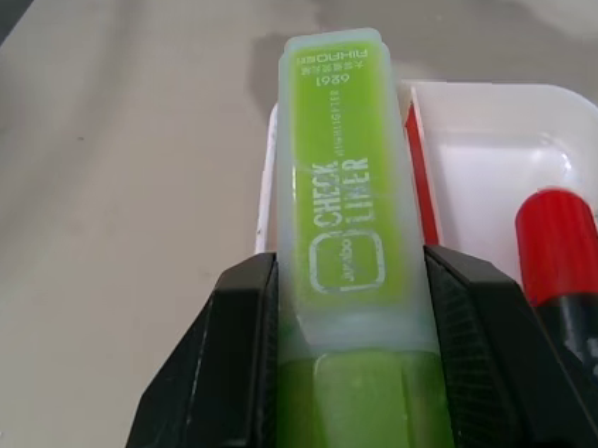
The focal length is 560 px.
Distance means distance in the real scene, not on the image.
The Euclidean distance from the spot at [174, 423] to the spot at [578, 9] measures 239 mm.
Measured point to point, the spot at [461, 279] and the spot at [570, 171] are 102 mm apart.
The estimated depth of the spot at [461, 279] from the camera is 79 mm.
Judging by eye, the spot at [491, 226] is 151 mm from the camera.
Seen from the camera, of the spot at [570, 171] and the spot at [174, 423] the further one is the spot at [570, 171].
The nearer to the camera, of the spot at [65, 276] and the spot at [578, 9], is the spot at [65, 276].
